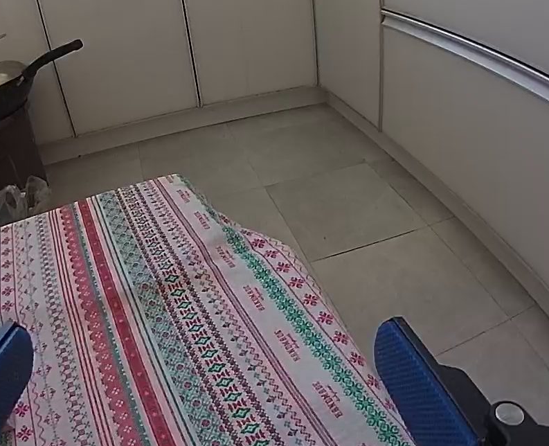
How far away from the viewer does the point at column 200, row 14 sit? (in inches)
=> 44.1
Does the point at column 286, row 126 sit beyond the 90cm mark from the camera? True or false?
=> true
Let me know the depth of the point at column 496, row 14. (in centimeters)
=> 58.1
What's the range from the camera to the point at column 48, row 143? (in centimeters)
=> 117.8
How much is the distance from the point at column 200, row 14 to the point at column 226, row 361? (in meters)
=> 1.052
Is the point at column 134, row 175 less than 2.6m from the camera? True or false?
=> true
